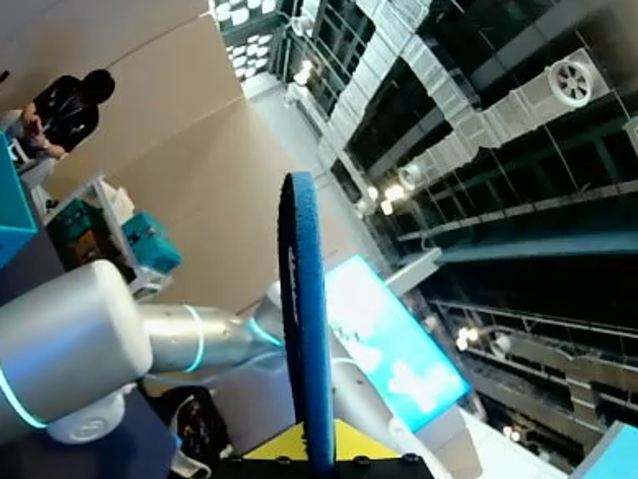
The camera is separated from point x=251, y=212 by 237 centimeters.
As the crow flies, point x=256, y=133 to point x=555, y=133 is 423 centimeters.
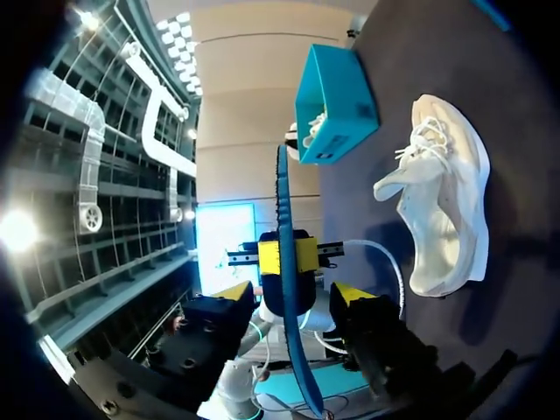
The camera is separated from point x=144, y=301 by 358 centimeters.
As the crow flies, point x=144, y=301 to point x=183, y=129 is 561 centimeters.
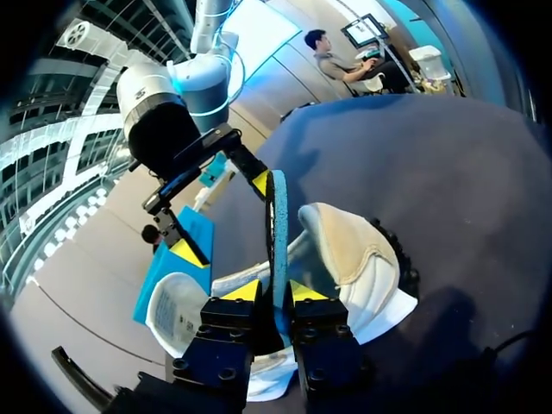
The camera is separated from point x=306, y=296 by 9 centimeters.
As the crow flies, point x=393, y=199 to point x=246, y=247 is 31 centimeters.
